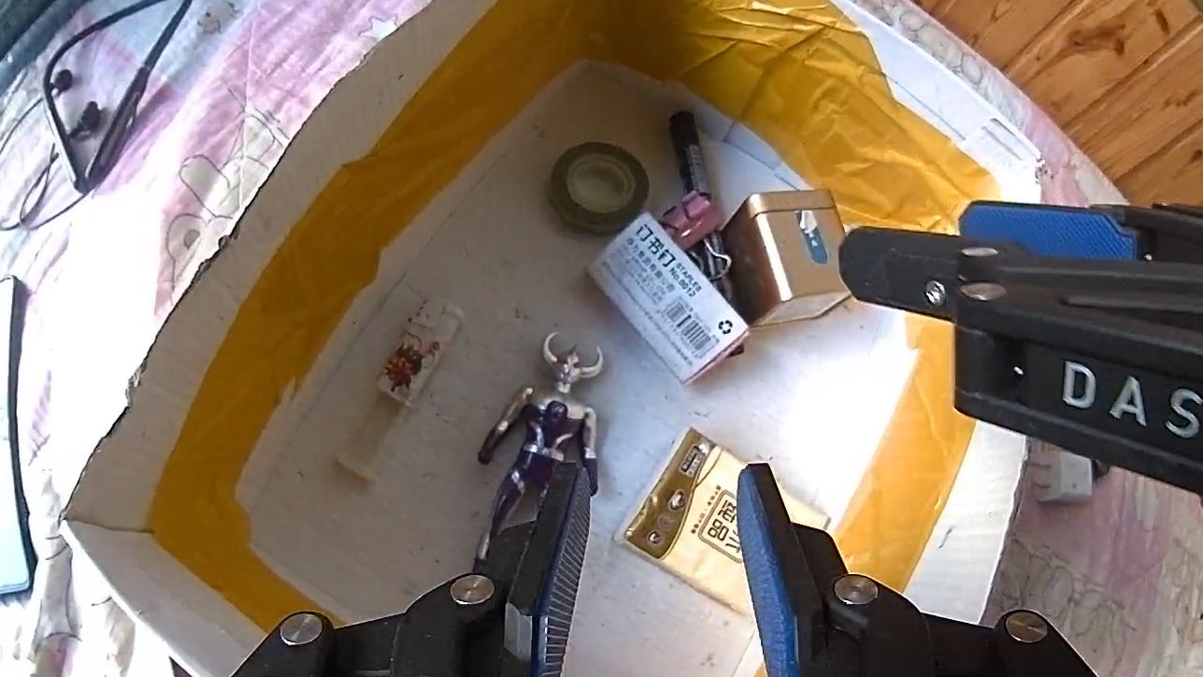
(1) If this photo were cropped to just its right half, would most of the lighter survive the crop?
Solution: no
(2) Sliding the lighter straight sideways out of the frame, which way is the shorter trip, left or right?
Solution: left
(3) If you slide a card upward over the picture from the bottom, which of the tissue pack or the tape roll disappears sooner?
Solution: the tissue pack
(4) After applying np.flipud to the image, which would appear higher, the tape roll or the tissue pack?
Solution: the tissue pack
